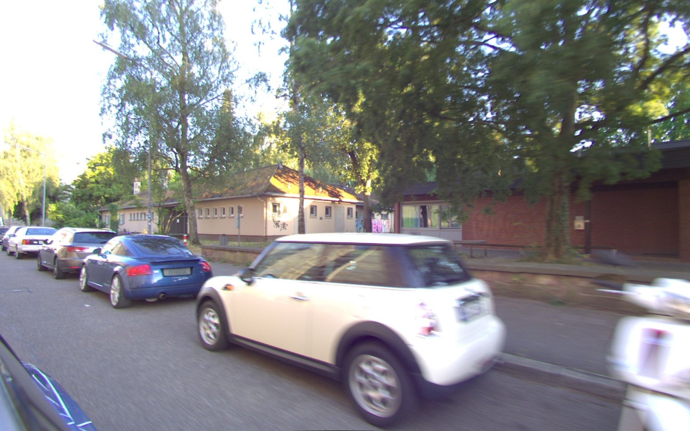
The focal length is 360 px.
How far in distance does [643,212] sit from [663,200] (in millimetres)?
804

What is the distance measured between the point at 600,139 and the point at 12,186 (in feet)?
207

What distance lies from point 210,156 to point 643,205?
19798 mm

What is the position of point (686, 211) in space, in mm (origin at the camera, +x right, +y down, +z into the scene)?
(12031, -94, 12441)

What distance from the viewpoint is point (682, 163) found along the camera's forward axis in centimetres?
1191

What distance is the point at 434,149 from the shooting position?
12259 millimetres

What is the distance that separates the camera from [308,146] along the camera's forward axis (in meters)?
15.5

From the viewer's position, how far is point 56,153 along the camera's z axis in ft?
184

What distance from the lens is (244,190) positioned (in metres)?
26.5

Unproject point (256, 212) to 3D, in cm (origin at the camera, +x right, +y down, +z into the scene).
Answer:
(-569, -12, 2462)

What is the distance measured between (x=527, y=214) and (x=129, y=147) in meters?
20.3

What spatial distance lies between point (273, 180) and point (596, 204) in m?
19.4

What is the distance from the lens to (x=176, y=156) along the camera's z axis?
2024 cm

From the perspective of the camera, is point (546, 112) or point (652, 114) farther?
point (652, 114)

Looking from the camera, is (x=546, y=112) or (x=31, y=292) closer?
(x=546, y=112)

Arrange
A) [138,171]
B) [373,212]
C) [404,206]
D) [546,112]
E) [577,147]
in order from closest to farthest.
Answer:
[546,112] → [577,147] → [138,171] → [404,206] → [373,212]

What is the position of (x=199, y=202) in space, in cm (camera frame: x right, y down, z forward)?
(-1130, -89, 2882)

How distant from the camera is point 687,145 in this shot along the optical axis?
11.8 m

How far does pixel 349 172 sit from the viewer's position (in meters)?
26.7

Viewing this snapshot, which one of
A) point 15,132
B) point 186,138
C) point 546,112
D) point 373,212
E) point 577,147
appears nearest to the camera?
point 546,112

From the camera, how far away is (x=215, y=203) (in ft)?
93.2

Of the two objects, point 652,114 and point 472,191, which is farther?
point 472,191

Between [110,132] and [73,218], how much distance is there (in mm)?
34792
